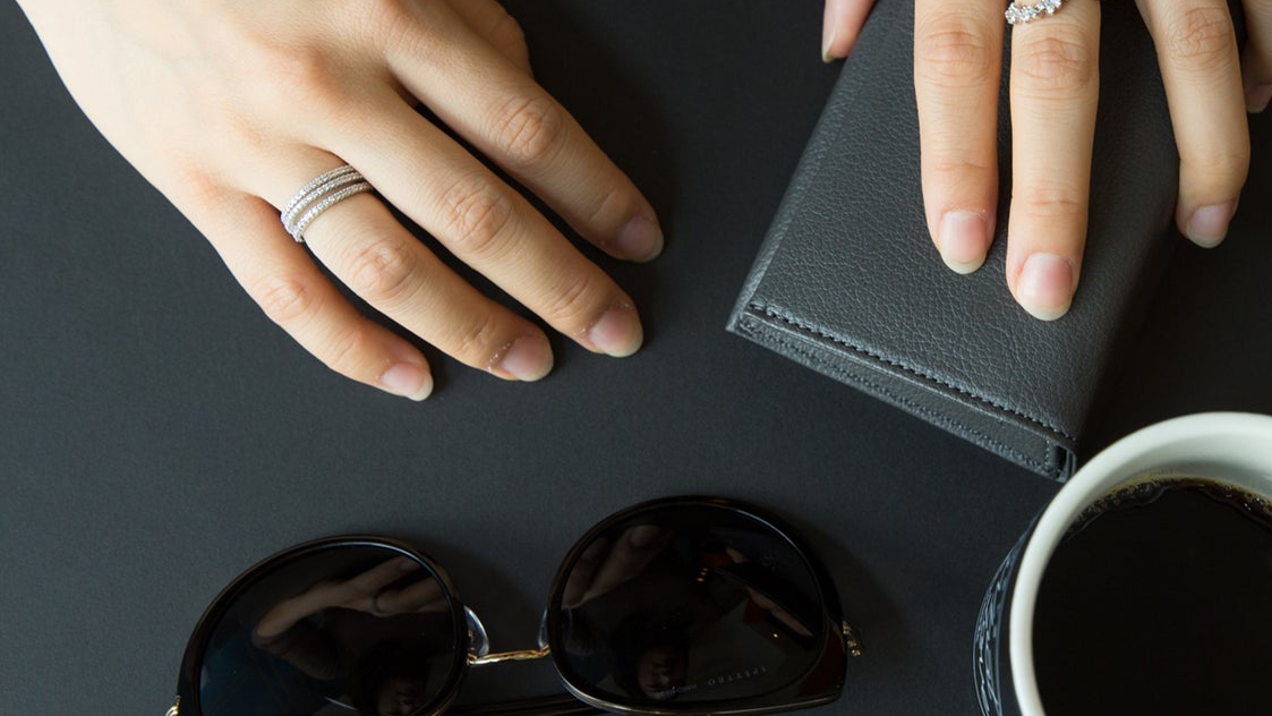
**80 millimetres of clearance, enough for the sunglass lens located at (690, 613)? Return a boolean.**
True

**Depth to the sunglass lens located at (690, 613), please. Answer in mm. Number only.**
317

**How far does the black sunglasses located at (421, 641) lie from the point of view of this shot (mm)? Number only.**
314

